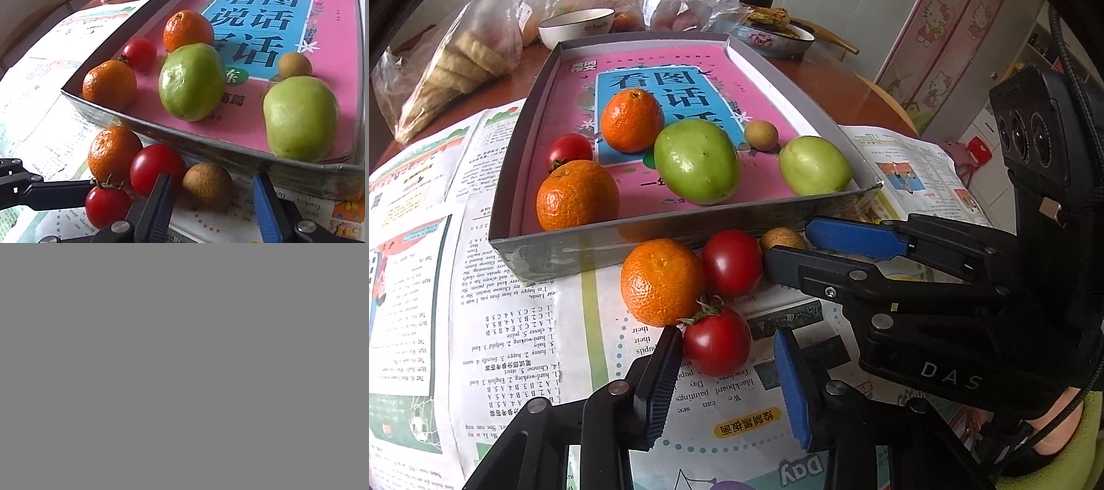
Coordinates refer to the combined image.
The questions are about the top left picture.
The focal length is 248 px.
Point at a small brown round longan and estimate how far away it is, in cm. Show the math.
Location: (207, 186)
Endpoints: (182, 181), (234, 191)
Span in the image = sqrt((234 - 182)^2 + (191 - 181)^2) = 53 px
True span: about 2.8 cm
Distance from the camera = focal length * true span / span in the image = 248 * 2.8 / 53 = 13.1 cm
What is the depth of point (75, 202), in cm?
12.9
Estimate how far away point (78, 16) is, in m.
0.43
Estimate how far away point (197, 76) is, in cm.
14.0
